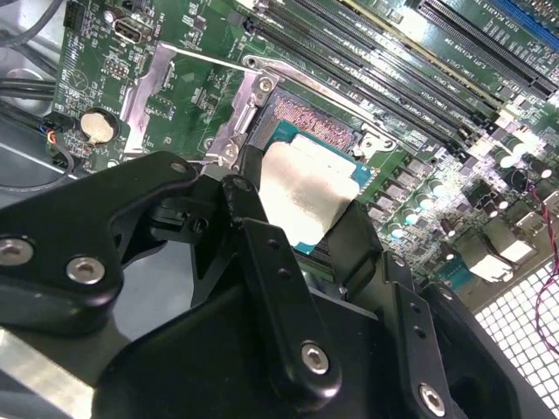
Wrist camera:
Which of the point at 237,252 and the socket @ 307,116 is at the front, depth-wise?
The point at 237,252.
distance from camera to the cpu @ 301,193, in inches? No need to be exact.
Roughly 6 in.
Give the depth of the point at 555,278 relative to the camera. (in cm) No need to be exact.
Roughly 20 cm.
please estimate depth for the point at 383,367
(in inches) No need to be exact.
Roughly 3 in.
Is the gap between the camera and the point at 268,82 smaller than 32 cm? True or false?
True.
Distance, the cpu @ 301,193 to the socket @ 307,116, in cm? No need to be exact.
Roughly 7 cm.
